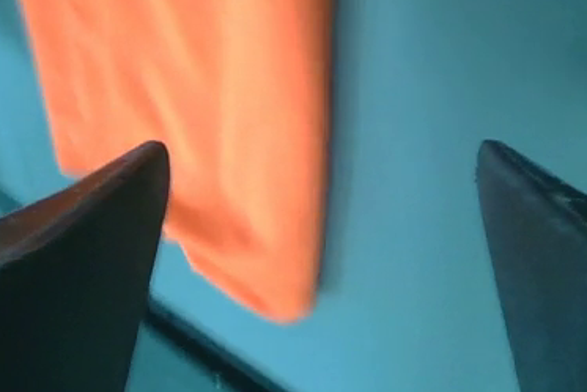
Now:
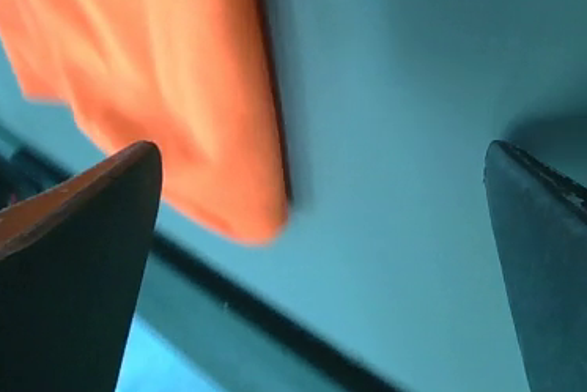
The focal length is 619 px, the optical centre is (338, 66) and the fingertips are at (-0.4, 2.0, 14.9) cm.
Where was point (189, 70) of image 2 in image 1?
[263, 174]
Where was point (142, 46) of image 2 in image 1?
[211, 149]
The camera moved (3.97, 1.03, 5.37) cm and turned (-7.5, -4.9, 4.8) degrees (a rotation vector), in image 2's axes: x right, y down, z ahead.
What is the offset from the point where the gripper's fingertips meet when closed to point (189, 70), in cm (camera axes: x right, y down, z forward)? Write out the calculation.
Match in image 1: (263, 174)
Lens distortion: small
Without the rotation = (263, 174) rotated by (7.5, 4.9, -4.8) degrees = (323, 95)
Parallax in x = 323 - 189 = 134 px
Pixels from centre = 323 - 338 = -15 px
Depth = (focal length * move right - pixels from centre * move ahead) / parallax = (619 * 3.97 - (-15) * 5.37) / 134 = (2457.43 - (-80.55)) / 134 = 2537.98 / 134 = 18.9 cm
Right of the camera = (x - centre x) * depth / focal length = (189 - 338) * 18.9 / 619 = -4.5 cm
Down from the camera = (y - centre y) * depth / focal length = (70 - 66) * 18.9 / 619 = 0.1 cm
From the fingertips = (right, down, depth) - fingertips = (-4.5, 0.1, 18.9) - (-0.4, 2.0, 14.9) = (-4.1, -1.9, 4.0) cm
If I closed now, would that point be between the fingertips? no
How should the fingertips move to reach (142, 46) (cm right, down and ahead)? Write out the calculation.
Match in image 1: (211, 149)
Lens distortion: small
Without the rotation = (211, 149) rotated by (7.5, 4.9, -4.8) degrees = (270, 75)
Parallax in x = 270 - 142 = 128 px
Pixels from centre = 270 - 338 = -68 px
Depth = (focal length * move right - pixels from centre * move ahead) / parallax = (619 * 3.97 - (-68) * 5.37) / 128 = (2457.43 - (-365.16)) / 128 = 2822.59 / 128 = 22.1 cm
Right of the camera = (x - centre x) * depth / focal length = (142 - 338) * 22.1 / 619 = -7.0 cm
Down from the camera = (y - centre y) * depth / focal length = (46 - 66) * 22.1 / 619 = -0.7 cm
From the fingertips = (right, down, depth) - fingertips = (-7.0, -0.7, 22.1) - (-0.4, 2.0, 14.9) = (-6.6, -2.7, 7.2) cm
If I closed now, would that point be between the fingertips? no
